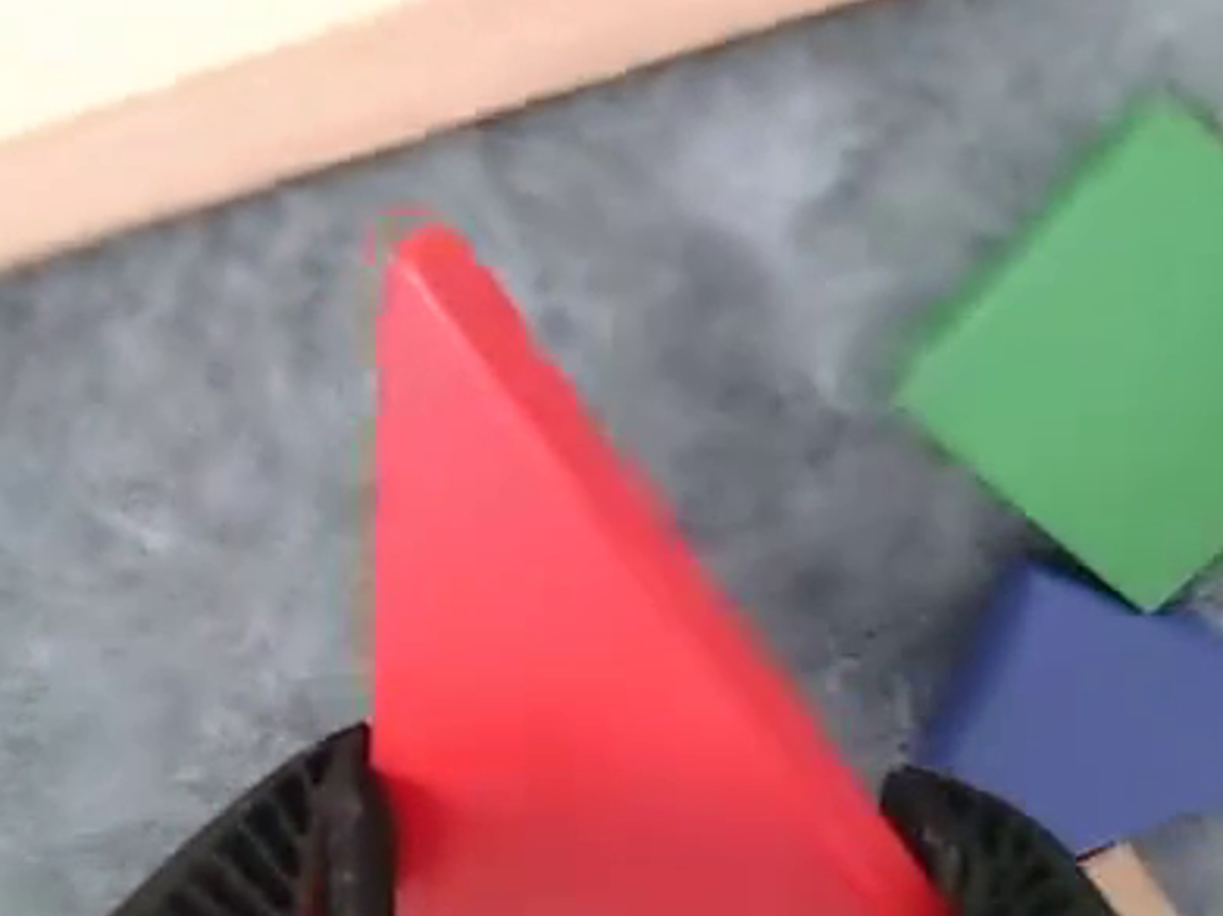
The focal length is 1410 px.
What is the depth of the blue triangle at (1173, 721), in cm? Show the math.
True size ≈ 2.6 cm
Edge pixels: (1136, 837), (1207, 619)
Apparent size = √((1207 − 1136)² + (837 − 619)²) = 229 px
Distance = focal length × true size ÷ apparent size = 1410 × 2.6 ÷ 229 = 16.0 cm
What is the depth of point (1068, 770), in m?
0.154
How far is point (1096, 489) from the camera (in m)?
0.139
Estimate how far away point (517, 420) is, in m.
0.095
